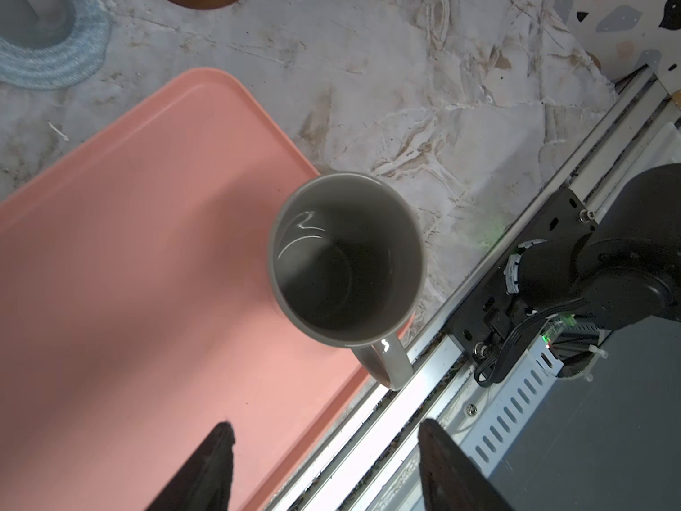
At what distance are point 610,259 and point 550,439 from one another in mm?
184

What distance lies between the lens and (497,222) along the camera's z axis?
314 mm

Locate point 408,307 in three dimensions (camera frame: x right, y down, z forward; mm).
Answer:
(33, 25, 151)

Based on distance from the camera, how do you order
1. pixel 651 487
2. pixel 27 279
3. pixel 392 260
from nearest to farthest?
pixel 392 260, pixel 27 279, pixel 651 487

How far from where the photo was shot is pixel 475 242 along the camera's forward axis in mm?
304

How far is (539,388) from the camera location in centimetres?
29.7

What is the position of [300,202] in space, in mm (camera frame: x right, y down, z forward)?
(-21, -25, 156)

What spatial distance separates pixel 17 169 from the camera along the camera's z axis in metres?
0.21

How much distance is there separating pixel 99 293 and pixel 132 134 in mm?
117

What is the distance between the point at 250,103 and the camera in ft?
0.84

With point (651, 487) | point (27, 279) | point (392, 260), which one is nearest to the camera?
point (392, 260)

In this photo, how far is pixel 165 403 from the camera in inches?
8.37

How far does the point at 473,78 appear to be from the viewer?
0.33 meters

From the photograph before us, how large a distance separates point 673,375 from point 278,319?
427mm

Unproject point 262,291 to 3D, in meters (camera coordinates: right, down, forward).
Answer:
(-0.064, 0.028, 0.242)

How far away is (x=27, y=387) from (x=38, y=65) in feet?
0.72

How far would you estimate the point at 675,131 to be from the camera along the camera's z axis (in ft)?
1.29

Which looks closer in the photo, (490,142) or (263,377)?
(263,377)

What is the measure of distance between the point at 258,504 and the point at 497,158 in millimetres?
362

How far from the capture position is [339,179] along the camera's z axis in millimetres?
154

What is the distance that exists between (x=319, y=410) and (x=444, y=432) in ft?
0.58

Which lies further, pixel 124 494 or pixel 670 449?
pixel 670 449

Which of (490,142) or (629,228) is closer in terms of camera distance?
(629,228)
